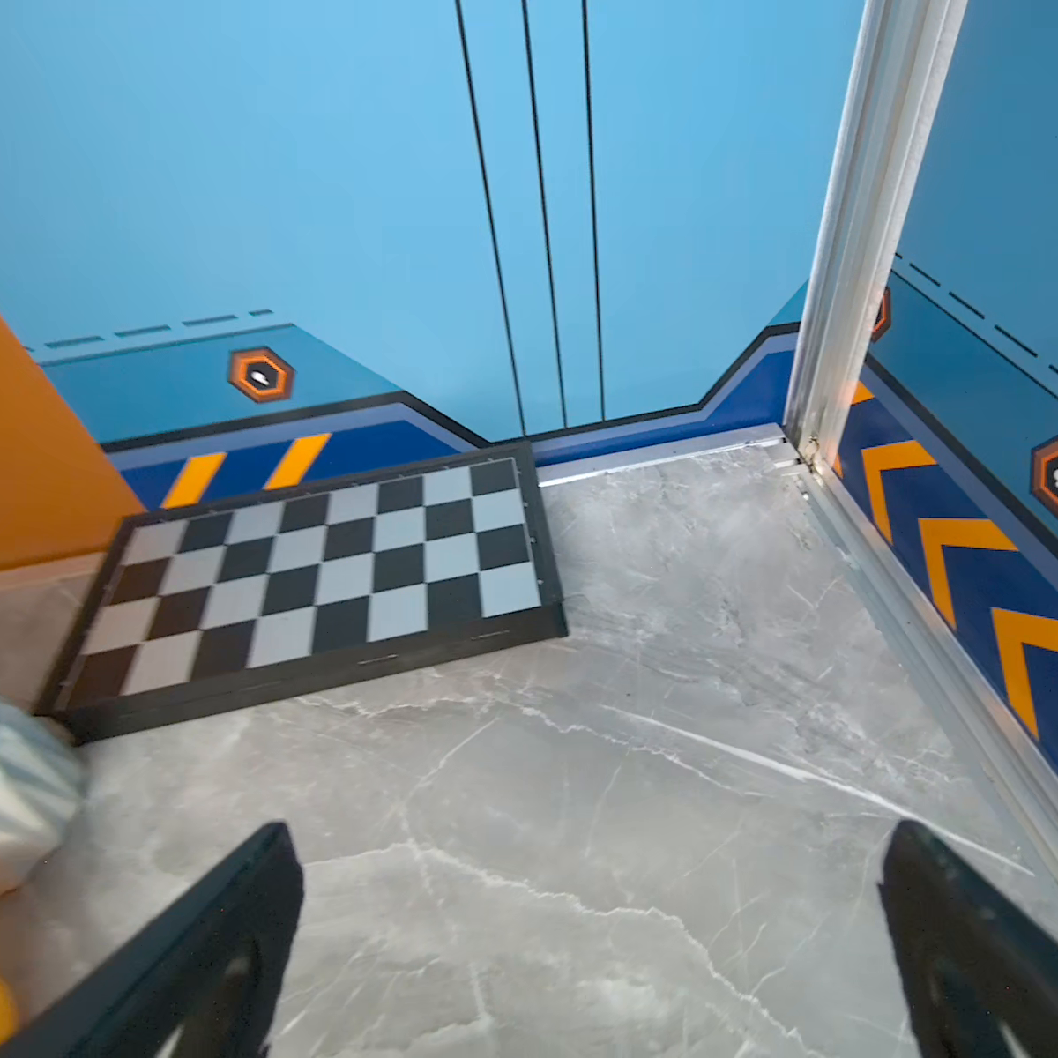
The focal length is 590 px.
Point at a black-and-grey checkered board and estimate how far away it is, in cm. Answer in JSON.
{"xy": [322, 585], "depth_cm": 39.8}
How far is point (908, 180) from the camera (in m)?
0.408
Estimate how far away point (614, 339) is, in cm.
49.1
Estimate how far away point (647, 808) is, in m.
0.328
